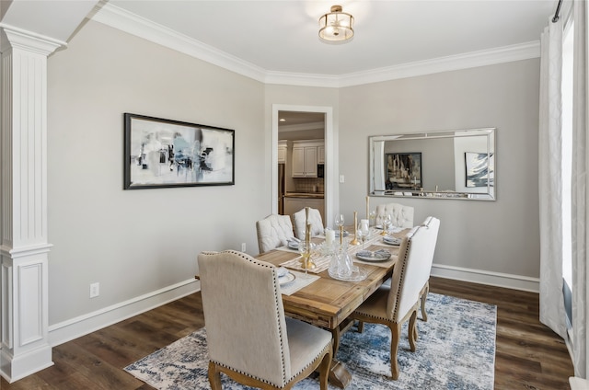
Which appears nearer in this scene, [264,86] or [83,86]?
[83,86]

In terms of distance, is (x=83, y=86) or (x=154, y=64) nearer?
(x=83, y=86)

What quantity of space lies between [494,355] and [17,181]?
138 inches

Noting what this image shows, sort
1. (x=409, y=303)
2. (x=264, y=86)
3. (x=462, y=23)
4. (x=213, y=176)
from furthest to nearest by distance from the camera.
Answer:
(x=264, y=86) > (x=213, y=176) > (x=462, y=23) > (x=409, y=303)

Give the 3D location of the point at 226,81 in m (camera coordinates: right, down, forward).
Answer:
(-0.85, -1.42, 4.11)

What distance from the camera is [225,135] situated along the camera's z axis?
4039 millimetres

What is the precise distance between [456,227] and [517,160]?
1039mm

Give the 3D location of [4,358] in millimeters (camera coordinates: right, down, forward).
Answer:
(-1942, 1092, 2195)

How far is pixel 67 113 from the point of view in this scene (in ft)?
8.58

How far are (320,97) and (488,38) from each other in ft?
7.13

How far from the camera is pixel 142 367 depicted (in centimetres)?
225

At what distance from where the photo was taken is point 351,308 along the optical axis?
1685 millimetres

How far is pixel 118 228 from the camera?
2982mm

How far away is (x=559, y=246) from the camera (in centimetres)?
274

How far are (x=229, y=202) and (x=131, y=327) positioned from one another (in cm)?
180

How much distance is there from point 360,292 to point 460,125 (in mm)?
3216

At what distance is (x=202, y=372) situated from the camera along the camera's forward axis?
86.0 inches

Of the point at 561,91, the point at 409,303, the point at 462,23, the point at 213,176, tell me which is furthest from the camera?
the point at 213,176

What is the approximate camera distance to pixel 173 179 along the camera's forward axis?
11.2ft

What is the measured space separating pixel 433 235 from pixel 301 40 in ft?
8.20

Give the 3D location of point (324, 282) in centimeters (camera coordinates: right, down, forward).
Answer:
(17, 51, 192)

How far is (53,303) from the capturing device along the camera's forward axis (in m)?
2.57
